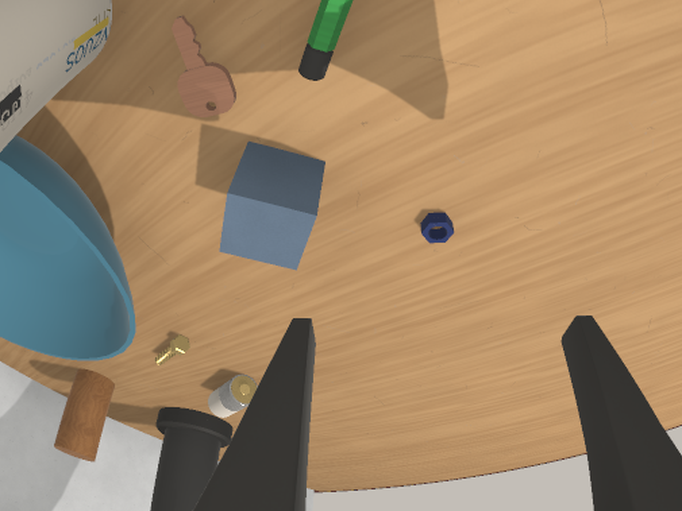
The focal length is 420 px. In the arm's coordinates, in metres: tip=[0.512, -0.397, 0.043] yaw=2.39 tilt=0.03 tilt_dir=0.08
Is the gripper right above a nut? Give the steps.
Nut: at (439, 232)
Going straight down, the gripper lands at: (427, 156)
Gap right in the image ≈ 0.010 m
Gap up in the image ≈ -0.040 m
Image right, in the arm's axes = (cos(yaw), sin(yaw)) = (cos(2.39), sin(2.39)) = (-0.731, 0.683)
Image up, in the arm's axes = (-sin(yaw), cos(yaw)) = (-0.683, -0.731)
Move = gap right × image right + gap up × image up = 0.010 × (-0.731, 0.683) + (-0.040) × (-0.683, -0.731) = (0.020, 0.036) m
New position = tip + move = (0.512, -0.397) + (0.020, 0.036) = (0.532, -0.361) m
Length of the move = √(0.020² + 0.036²) = 0.041 m
Lined up (within 0.02 m)? 0.041 ≥ 0.02, so no
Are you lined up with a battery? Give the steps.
Battery: at (232, 395)
Going straight down, the gripper lands at: (427, 156)
Gap right in the image ≈ -0.127 m
Gap up in the image ≈ -0.202 m
Image right, in the arm's axes = (cos(yaw), sin(yaw)) = (cos(2.39), sin(2.39)) = (-0.731, 0.683)
Image up, in the arm's axes = (-sin(yaw), cos(yaw)) = (-0.683, -0.731)
Move = gap right × image right + gap up × image up = -0.127 × (-0.731, 0.683) + (-0.202) × (-0.683, -0.731) = (0.231, 0.061) m
New position = tip + move = (0.512, -0.397) + (0.231, 0.061) = (0.743, -0.336) m
Length of the move = √(0.231² + 0.061²) = 0.239 m
Lined up (within 0.02 m)? 0.239 ≥ 0.02, so no
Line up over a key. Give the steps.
Key: at (201, 76)
Going straight down, the gripper lands at: (427, 156)
Gap right in the image ≈ -0.081 m
Gap up in the image ≈ 0.040 m
Image right, in the arm's axes = (cos(yaw), sin(yaw)) = (cos(2.39), sin(2.39)) = (-0.731, 0.683)
Image up, in the arm's axes = (-sin(yaw), cos(yaw)) = (-0.683, -0.731)
Move = gap right × image right + gap up × image up = -0.081 × (-0.731, 0.683) + 0.040 × (-0.683, -0.731) = (0.032, -0.085) m
New position = tip + move = (0.512, -0.397) + (0.032, -0.085) = (0.544, -0.482) m
Length of the move = √(0.032² + (-0.085)²) = 0.091 m
Already lined up (within 0.02 m)? 0.091 ≥ 0.02, so no
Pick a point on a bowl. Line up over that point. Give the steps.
Bowl: at (34, 260)
Going straight down, the gripper lands at: (427, 156)
Gap right in the image ≈ -0.233 m
Gap up in the image ≈ -0.059 m
Image right, in the arm's axes = (cos(yaw), sin(yaw)) = (cos(2.39), sin(2.39)) = (-0.731, 0.683)
Image up, in the arm's axes = (-sin(yaw), cos(yaw)) = (-0.683, -0.731)
Move = gap right × image right + gap up × image up = -0.233 × (-0.731, 0.683) + (-0.059) × (-0.683, -0.731) = (0.211, -0.116) m
New position = tip + move = (0.512, -0.397) + (0.211, -0.116) = (0.723, -0.513) m
Length of the move = √(0.211² + (-0.116)²) = 0.241 m
Already lined up (within 0.02 m)? 0.241 ≥ 0.02, so no
